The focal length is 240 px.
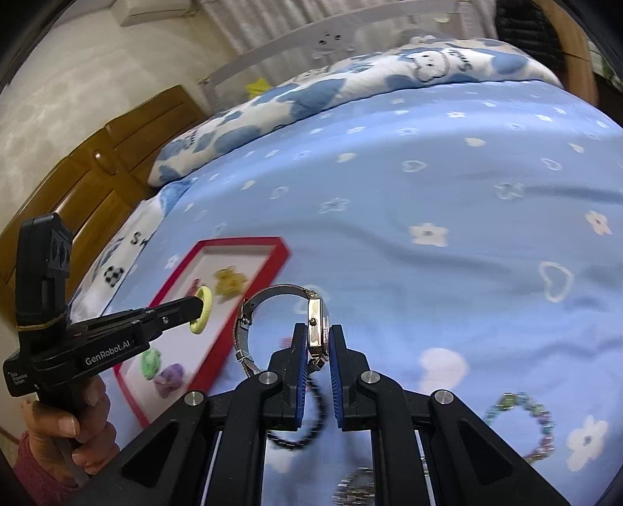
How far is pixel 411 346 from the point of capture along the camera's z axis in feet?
0.55

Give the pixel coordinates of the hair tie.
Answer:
(201,311)

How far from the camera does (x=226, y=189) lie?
1.988 ft

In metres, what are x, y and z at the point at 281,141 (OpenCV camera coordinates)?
(-0.091, -0.345, 0.693)

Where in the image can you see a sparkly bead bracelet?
(523, 427)

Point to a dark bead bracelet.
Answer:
(306, 427)

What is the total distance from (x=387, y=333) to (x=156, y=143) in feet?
4.95

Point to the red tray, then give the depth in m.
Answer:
[216, 352], 0.218 m

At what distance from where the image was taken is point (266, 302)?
27.0 cm

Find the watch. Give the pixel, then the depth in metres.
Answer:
(316, 325), 0.124 metres

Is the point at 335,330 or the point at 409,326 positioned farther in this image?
the point at 409,326

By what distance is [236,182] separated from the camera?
606 millimetres

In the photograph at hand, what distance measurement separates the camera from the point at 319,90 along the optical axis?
75.8 centimetres

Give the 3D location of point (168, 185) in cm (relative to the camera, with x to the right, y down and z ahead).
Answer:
(-56.0, -27.1, 80.8)

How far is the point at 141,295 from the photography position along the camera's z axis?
442 mm

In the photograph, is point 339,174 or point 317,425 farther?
point 339,174

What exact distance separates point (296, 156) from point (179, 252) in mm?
351

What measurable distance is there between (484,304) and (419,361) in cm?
7.3

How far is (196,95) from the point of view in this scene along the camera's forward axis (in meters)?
1.40

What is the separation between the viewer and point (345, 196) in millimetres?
349

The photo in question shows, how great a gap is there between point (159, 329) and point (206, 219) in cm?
44.0

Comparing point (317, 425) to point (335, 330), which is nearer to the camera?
point (335, 330)
